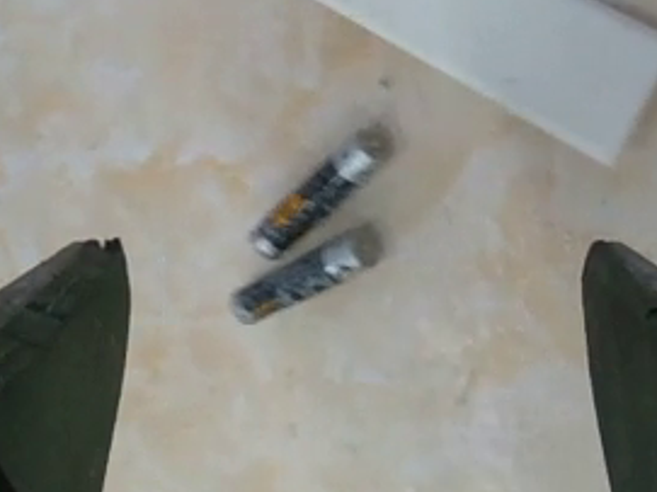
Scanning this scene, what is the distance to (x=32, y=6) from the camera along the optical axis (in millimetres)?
304

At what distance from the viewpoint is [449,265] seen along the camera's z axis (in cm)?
24.4

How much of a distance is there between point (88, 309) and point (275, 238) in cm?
13.3

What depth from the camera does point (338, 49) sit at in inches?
9.82

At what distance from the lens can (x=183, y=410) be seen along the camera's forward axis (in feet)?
0.986

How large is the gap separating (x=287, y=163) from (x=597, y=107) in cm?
8.2

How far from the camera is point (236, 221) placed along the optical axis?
0.908ft

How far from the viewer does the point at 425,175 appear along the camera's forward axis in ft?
0.796

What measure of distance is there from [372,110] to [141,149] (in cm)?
7.6

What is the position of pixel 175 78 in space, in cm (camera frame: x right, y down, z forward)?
(-4.1, -4.5, 27.9)

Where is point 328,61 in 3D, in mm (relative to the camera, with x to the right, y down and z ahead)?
(0, -45, 251)

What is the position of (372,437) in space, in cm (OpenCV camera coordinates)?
(1.1, 4.6, 26.6)

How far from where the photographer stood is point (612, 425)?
136 mm

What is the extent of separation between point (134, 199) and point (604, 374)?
0.183 meters

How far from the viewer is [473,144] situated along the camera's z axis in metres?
0.234

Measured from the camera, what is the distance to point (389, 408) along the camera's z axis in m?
0.261

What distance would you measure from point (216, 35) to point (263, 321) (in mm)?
75
